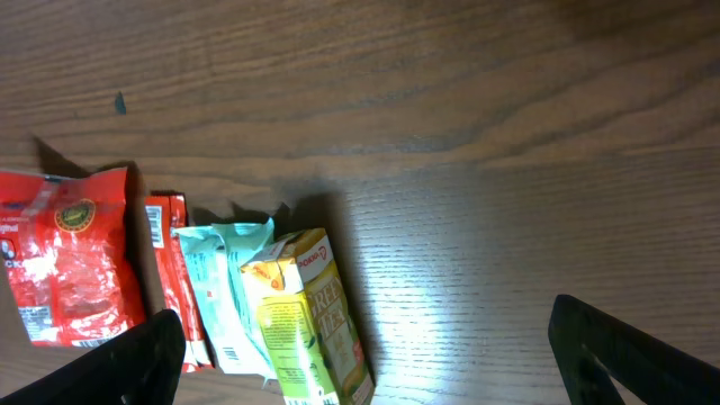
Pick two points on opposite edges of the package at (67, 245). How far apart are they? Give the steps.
Actual span ≈ 13.6 cm
Opposite edges: (59, 178), (81, 345)
Apparent span = √((81 − 59)² + (345 − 178)²) = 168 px
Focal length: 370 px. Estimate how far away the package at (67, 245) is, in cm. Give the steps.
Depth = focal length × actual span / apparent span = 370 × 13.6 / 168 = 30.0 cm
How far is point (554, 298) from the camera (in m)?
0.225
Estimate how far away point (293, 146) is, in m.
0.247
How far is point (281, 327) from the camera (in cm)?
21.6
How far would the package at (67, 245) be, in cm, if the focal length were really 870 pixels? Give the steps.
Depth = focal length × actual span / apparent span = 870 × 13.6 / 168 = 70.4 cm
